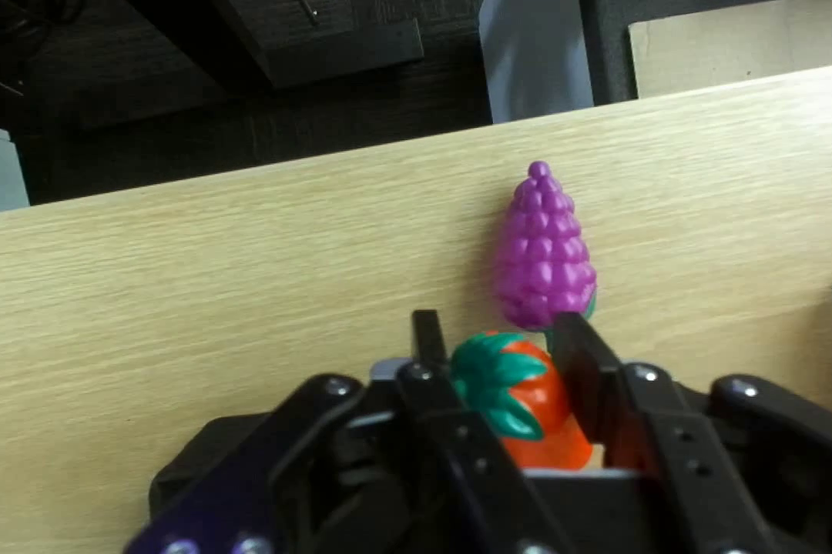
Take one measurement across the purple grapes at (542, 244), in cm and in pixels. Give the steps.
True size ≈ 3.9 cm
Edges: (495, 260), (580, 232)
Size in pixels = √((580 − 495)² + (260 − 232)²) = 89 px
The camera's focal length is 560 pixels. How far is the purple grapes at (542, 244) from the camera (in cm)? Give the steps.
Distance from the camera = focal length × true size ÷ size in pixels = 560 × 3.9 ÷ 89 = 24.5 cm
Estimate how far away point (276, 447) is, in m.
0.100
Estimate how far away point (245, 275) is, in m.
0.283
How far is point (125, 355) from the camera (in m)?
0.286
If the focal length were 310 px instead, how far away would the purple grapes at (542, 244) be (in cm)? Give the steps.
Distance from the camera = focal length × true size ÷ size in pixels = 310 × 3.9 ÷ 89 = 13.6 cm
